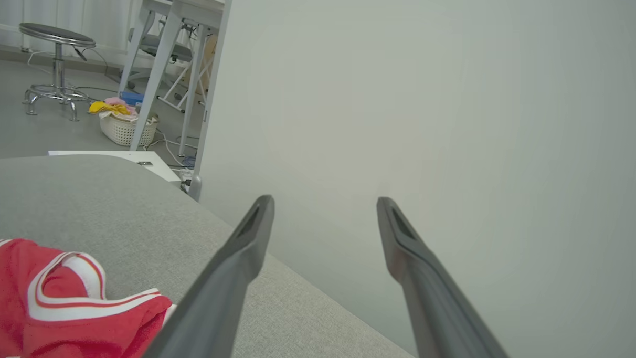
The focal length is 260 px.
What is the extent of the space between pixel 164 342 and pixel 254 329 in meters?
0.29

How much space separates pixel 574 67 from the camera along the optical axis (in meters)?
0.35

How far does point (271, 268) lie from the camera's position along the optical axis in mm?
420

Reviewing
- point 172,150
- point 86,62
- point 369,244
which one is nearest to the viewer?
point 369,244

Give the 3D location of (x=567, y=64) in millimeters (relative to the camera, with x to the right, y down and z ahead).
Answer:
(359, -165, 356)

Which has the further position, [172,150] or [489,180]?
[172,150]

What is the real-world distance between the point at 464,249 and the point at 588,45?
1.173 ft

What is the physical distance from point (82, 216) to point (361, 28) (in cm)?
56.1

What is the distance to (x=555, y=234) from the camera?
39.8 cm

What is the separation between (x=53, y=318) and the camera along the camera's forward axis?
197 mm

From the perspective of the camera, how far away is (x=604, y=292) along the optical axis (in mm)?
376

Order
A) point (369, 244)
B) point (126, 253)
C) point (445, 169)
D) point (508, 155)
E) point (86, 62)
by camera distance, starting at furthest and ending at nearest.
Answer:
point (86, 62) → point (369, 244) → point (445, 169) → point (508, 155) → point (126, 253)

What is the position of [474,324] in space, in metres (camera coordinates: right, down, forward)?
(0.035, 0.033, 0.057)

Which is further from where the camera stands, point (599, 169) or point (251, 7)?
point (251, 7)

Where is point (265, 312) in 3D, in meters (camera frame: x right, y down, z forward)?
(-0.067, 0.170, 0.326)

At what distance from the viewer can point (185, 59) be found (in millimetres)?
2521

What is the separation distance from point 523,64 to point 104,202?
686 mm

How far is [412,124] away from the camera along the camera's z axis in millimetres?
480

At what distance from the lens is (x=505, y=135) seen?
410 mm

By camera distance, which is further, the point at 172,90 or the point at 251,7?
the point at 172,90

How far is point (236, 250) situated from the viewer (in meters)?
0.08

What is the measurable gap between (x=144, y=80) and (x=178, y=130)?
4.216 ft

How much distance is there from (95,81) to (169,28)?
1.87 m
